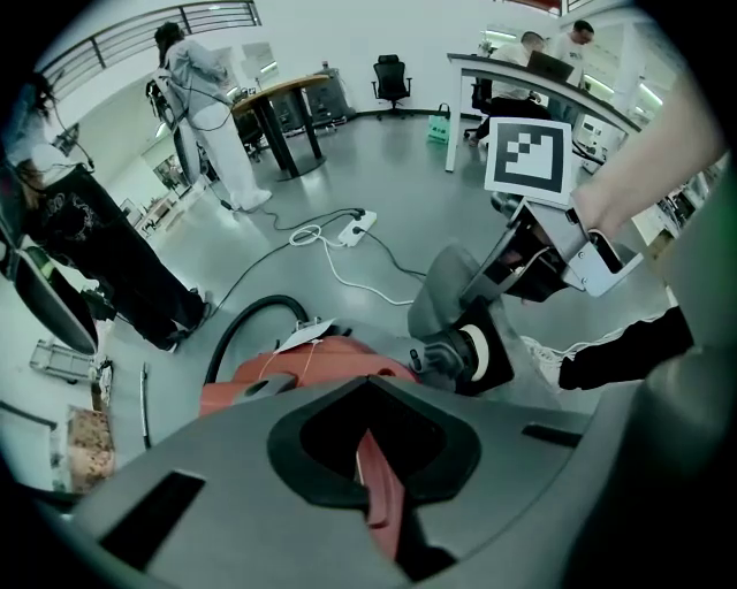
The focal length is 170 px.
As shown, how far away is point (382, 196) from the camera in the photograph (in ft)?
3.107

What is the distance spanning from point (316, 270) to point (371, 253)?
24.9 cm

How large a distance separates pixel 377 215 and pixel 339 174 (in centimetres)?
68.0

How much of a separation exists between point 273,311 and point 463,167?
1.551 metres

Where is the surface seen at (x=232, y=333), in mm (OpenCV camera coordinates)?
(-546, 169, 602)

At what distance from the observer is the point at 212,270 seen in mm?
896

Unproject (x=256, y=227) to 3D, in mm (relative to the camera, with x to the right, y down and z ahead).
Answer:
(-738, -437, 1025)

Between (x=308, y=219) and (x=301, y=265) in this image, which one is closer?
(x=301, y=265)

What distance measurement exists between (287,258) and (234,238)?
60.3 cm

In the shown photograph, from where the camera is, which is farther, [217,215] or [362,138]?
[362,138]

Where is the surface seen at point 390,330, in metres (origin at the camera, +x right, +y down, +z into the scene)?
(0.082, 0.127, 0.557)

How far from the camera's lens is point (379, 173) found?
3.652 feet

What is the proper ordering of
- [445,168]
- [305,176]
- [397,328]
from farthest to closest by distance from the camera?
[305,176]
[445,168]
[397,328]

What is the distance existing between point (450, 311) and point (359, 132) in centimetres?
272.5

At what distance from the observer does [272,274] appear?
2.531 ft

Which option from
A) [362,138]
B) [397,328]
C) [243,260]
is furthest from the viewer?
[362,138]

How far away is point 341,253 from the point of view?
2.490 feet

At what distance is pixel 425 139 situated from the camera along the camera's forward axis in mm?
1431

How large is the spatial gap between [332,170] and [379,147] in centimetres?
59.6

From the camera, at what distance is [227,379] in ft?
1.783

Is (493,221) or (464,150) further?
(464,150)

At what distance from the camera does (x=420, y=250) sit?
70.3 cm

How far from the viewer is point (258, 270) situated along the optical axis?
803mm
